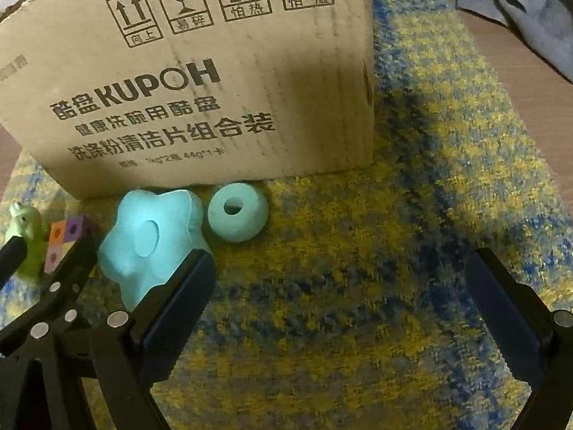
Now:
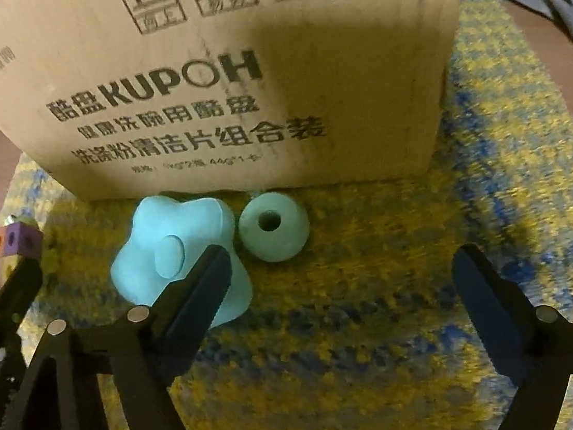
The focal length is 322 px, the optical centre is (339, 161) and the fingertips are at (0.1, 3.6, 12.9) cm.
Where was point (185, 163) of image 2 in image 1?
[164, 157]
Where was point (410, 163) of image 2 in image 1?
[353, 155]
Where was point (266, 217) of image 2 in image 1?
[230, 203]
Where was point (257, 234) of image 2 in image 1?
[222, 217]
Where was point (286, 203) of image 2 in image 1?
[248, 191]
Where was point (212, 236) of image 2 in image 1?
[183, 220]
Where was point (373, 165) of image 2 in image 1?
[320, 157]
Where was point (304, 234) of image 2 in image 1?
[264, 218]
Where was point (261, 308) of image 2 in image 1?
[226, 282]
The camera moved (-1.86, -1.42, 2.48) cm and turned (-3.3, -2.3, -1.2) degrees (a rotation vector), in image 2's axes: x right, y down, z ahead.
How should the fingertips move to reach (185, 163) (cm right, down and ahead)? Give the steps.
Match in image 1: (164, 157)
Lens distortion: noticeable, but triangulation still works here
With the camera's turn undone = (164, 157) rotated by (3.3, 2.3, 1.2) degrees = (180, 135)
Parallax in y = 135 - 163 = -28 px
Pixels from centre = 135 - 161 = -26 px
Depth = (focal length * move down - pixels from centre * move ahead) / parallax = (322 * (-1.42) - (-26) * 2.48) / (-28) = (-457.24 - (-64.48)) / (-28) = -392.76 / (-28) = 14.0 cm
Right of the camera ≈ -7.3 cm
Down from the camera ≈ 0.1 cm
Offset = (right, down, depth) - fingertips = (-7.3, 0.1, 14.0) - (0.1, 3.6, 12.9) = (-7.4, -3.5, 1.1) cm
Would the fingertips close on that exact spot? no
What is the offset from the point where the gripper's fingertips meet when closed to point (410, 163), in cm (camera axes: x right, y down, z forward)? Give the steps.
Match in image 1: (353, 155)
Lens distortion: small
With the camera's turn undone = (353, 155) rotated by (3.3, 2.3, 1.2) degrees = (366, 137)
Parallax in x = 366 - 410 = -44 px
Pixels from centre = 366 - 339 = 27 px
Depth = (focal length * move right - pixels from centre * move ahead) / parallax = (322 * (-1.86) - 27 * 2.48) / (-44) = (-598.92 - 66.96) / (-44) = -665.88 / (-44) = 15.1 cm
Right of the camera = (x - centre x) * depth / focal length = (410 - 339) * 15.1 / 322 = 3.3 cm
Down from the camera = (y - centre y) * depth / focal length = (163 - 161) * 15.1 / 322 = 0.1 cm
Offset = (right, down, depth) - fingertips = (3.3, 0.1, 15.1) - (0.1, 3.6, 12.9) = (3.2, -3.5, 2.2) cm
Would the fingertips close on that exact spot? no
